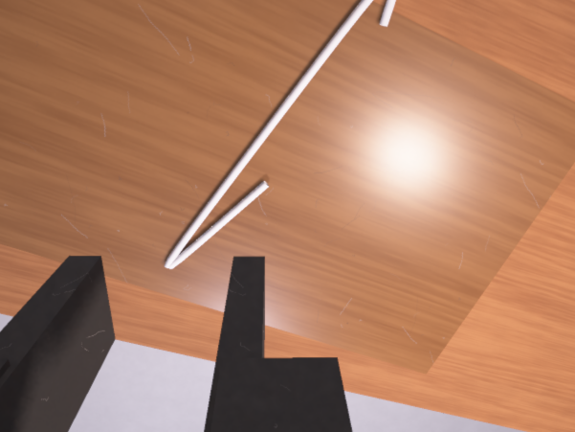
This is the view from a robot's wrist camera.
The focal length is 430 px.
Q1. For this image, determine the depth of the point at x=507, y=287.
A. 45.3 cm
B. 79.5 cm
A1. A

Q2. Of the point at x=507, y=317 and the point at x=488, y=111, which is a longer way from the camera?
A. the point at x=488, y=111
B. the point at x=507, y=317
A2. B

Q3. What depth does the camera see the point at x=177, y=128 at?
A. 36.5 cm
B. 55.0 cm
A3. A

Q4. closest to cam between the point at x=294, y=252 and the point at x=314, y=34?
A. the point at x=294, y=252
B. the point at x=314, y=34
A4. B

